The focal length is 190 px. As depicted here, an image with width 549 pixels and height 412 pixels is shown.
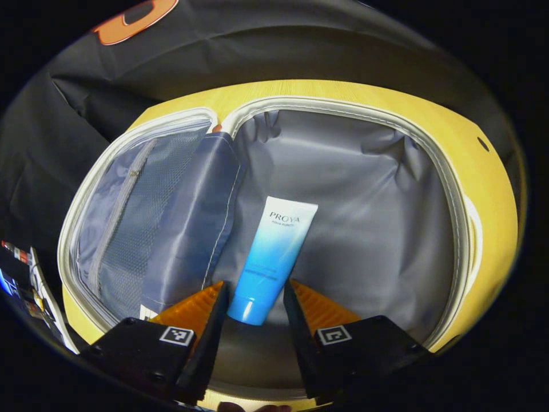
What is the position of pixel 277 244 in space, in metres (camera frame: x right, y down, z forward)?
(0.003, 0.032, 0.134)

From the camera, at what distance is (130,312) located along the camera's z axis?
95 mm

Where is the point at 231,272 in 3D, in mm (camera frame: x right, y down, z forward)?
(-36, 63, 140)

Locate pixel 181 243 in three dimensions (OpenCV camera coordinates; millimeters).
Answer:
(-58, 27, 101)

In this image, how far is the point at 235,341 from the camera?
0.361 feet

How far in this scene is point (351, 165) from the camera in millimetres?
184

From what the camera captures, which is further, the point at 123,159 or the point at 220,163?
the point at 123,159

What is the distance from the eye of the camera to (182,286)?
9.5cm

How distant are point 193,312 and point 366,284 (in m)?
0.139

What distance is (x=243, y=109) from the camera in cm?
15.3

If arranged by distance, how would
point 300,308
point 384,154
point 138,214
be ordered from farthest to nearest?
1. point 384,154
2. point 138,214
3. point 300,308

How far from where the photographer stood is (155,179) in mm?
160

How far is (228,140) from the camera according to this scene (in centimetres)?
14.1

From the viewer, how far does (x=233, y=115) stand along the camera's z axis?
0.149 meters

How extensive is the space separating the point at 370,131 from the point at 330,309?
18.8cm

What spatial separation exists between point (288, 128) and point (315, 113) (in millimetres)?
38

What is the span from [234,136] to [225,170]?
40mm

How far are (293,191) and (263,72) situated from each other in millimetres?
348

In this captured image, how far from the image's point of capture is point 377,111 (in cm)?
13.7

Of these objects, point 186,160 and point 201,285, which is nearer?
point 201,285

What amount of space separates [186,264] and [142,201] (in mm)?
105

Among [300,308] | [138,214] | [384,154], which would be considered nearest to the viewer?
[300,308]

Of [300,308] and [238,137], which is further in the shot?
[238,137]
